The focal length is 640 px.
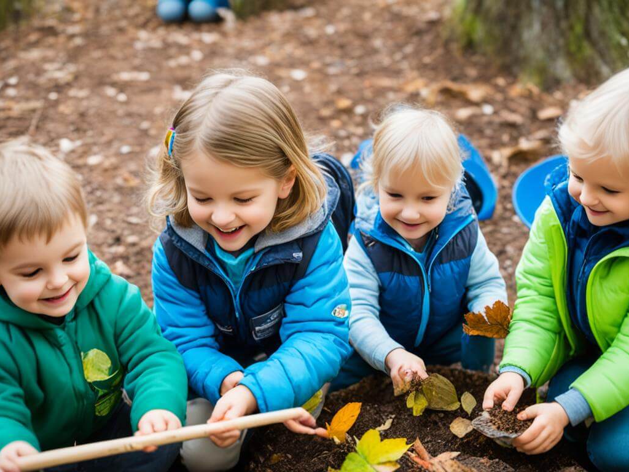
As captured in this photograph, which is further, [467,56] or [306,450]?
[467,56]

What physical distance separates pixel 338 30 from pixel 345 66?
2.33ft

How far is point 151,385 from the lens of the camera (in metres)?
1.87

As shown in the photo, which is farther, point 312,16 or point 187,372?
point 312,16

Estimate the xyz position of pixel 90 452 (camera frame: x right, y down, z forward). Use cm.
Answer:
(-51, 49, 146)

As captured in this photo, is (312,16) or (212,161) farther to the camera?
(312,16)

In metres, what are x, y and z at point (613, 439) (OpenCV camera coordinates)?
(0.98, 0.67, 2.09)

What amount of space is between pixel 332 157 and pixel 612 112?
1.09 m

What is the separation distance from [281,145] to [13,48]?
4.14 meters

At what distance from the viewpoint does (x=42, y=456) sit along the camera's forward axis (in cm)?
145

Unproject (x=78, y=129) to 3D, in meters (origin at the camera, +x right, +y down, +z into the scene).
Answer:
(-1.56, -0.71, 4.25)

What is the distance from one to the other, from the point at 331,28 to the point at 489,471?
4438mm

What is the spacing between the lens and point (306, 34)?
17.8 ft

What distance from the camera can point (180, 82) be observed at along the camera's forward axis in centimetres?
477

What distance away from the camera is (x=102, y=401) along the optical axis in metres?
2.02

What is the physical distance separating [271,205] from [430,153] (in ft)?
1.87

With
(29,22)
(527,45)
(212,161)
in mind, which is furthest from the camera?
(29,22)

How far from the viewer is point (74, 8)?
5.70 metres

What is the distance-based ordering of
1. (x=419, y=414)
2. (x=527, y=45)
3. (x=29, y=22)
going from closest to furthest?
(x=419, y=414) < (x=527, y=45) < (x=29, y=22)

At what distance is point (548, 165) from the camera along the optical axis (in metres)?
3.27

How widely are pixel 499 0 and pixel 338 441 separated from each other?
11.2ft

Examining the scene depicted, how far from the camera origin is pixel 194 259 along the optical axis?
2.08m

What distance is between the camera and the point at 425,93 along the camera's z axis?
441cm
